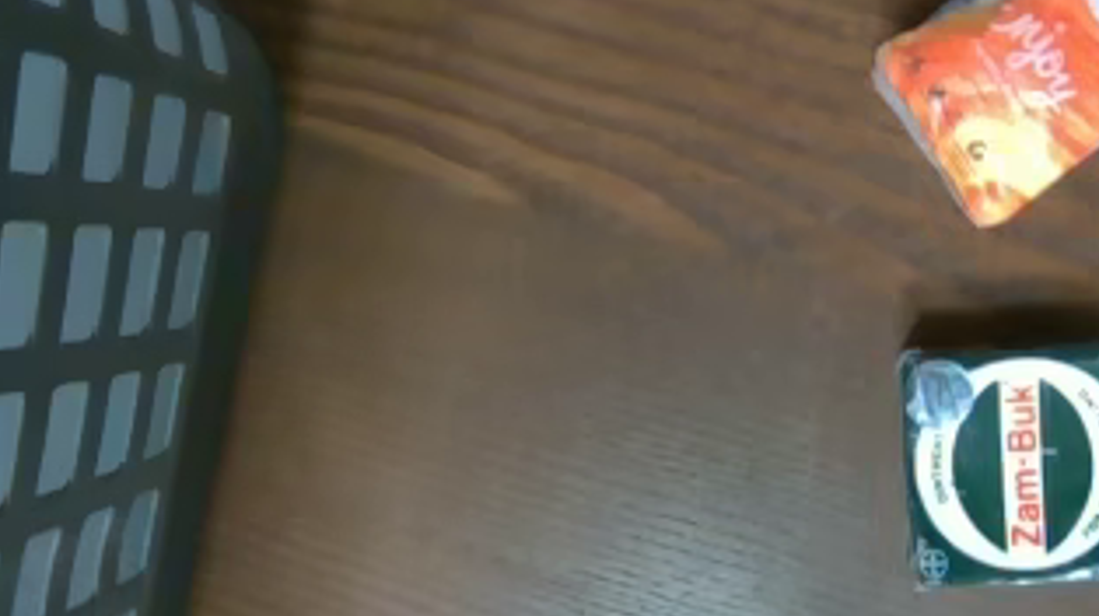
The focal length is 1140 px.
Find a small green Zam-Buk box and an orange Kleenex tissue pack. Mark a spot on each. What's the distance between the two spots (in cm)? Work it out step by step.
Small green Zam-Buk box: pixel (1027, 421), depth ~ 29.2 cm
Orange Kleenex tissue pack: pixel (1090, 26), depth ~ 27.0 cm
Offset in the image plane ~ 9.4 cm
Depth offset = 29.2 - 27.0 = 2.2 cm
Total distance = sqrt(offset in the image plane**2 + depth offset**2) = sqrt(9.4**2 + 2.2**2) = 9.7 cm
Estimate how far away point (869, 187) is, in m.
0.315
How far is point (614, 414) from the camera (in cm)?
33.7
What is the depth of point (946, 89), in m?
0.277
